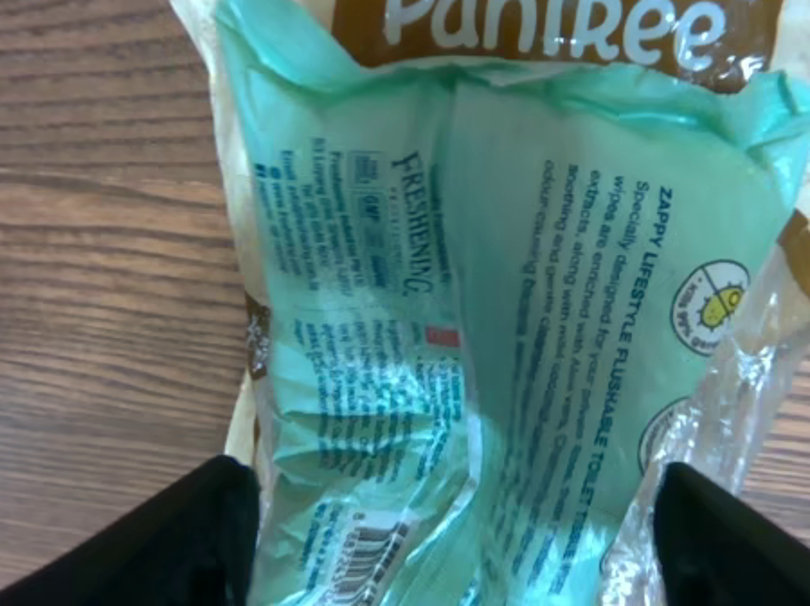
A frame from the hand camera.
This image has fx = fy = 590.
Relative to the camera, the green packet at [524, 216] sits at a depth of three inches.
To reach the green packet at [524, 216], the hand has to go right.
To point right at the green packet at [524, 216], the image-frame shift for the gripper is up.
